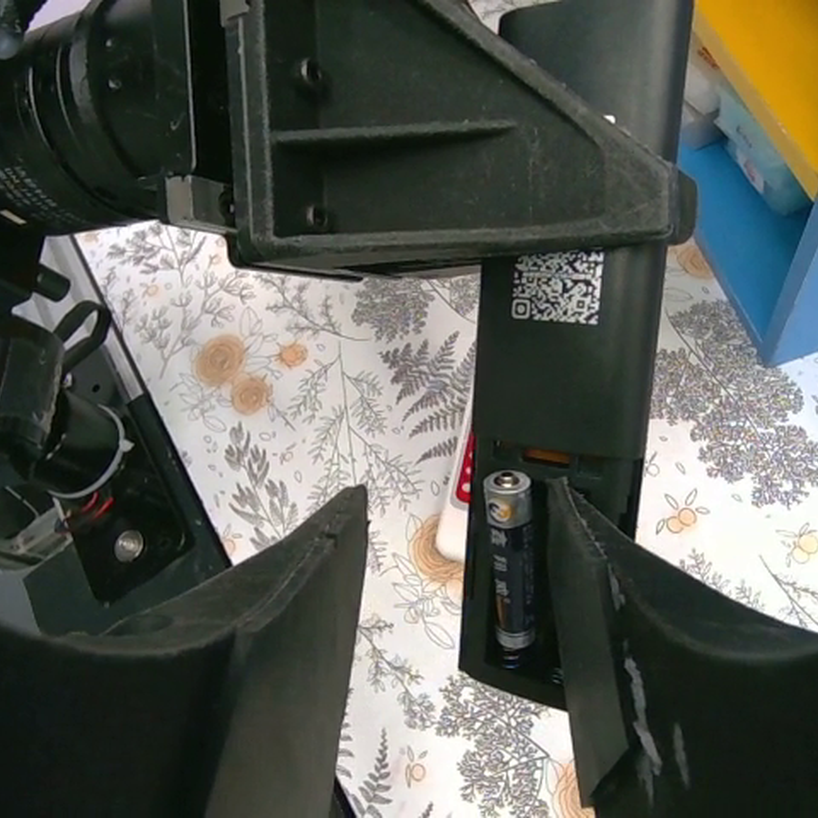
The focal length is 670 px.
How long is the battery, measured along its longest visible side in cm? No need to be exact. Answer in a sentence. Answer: Tip to tip, the battery measures about 4 cm.
